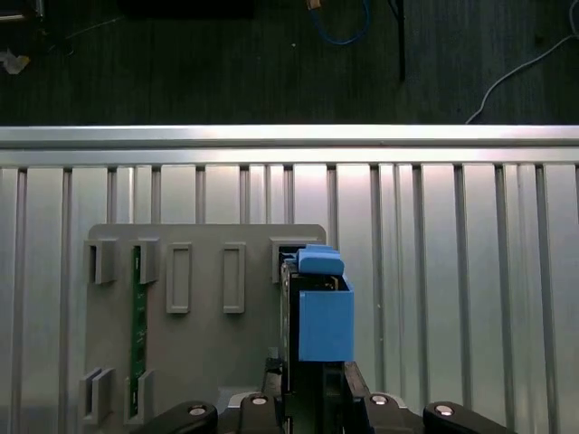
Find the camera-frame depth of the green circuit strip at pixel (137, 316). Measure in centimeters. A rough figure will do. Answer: 29 cm.
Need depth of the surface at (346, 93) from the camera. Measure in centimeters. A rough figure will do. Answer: 118 cm.
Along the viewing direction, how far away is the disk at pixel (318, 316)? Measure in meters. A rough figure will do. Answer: 0.12 m.
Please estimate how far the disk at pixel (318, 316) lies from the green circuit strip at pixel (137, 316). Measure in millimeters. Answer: 214 mm.
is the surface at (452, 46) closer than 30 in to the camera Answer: No.
